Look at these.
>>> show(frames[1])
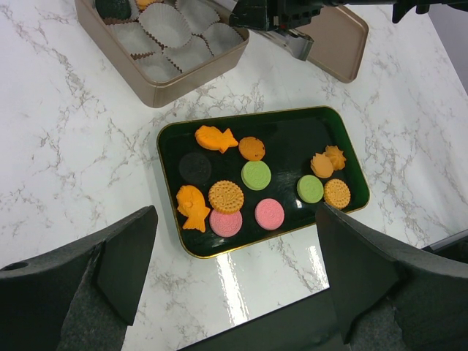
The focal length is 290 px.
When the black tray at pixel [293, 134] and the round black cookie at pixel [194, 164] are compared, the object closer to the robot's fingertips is the round black cookie.
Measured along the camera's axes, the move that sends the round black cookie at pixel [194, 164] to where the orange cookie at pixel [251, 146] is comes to 3.1 inches right, 1.1 inches up and 1.5 inches forward.
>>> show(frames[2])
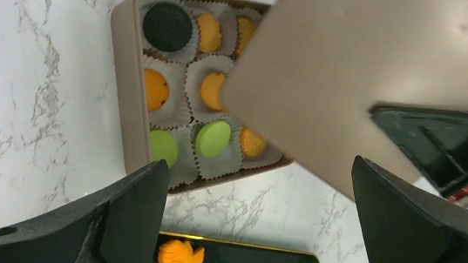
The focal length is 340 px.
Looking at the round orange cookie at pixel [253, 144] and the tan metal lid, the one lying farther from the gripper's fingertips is the round orange cookie.
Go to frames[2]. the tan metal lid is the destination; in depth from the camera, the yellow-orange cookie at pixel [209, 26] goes closer
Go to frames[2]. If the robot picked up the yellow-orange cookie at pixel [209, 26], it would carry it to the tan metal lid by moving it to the right in the frame.
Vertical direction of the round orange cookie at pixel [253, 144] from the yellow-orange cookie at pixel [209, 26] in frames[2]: down
